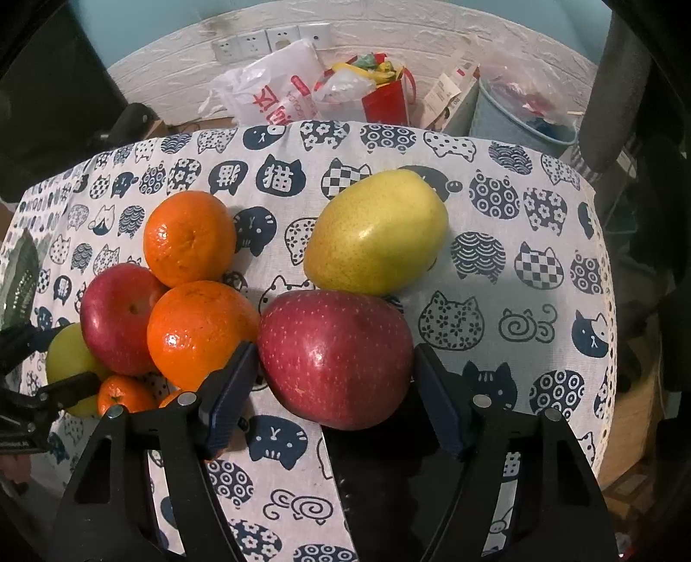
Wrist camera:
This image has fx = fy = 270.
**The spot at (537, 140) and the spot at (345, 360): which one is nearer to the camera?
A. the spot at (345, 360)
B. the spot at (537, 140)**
A. the spot at (345, 360)

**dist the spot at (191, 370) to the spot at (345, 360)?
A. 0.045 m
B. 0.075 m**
B. 0.075 m

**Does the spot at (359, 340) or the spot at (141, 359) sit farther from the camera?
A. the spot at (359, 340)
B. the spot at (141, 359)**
B. the spot at (141, 359)

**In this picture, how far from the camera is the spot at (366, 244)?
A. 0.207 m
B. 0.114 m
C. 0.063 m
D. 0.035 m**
B. 0.114 m

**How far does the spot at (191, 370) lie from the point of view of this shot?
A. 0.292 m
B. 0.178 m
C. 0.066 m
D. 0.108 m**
D. 0.108 m

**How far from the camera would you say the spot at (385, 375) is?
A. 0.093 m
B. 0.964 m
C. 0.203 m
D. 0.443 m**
A. 0.093 m

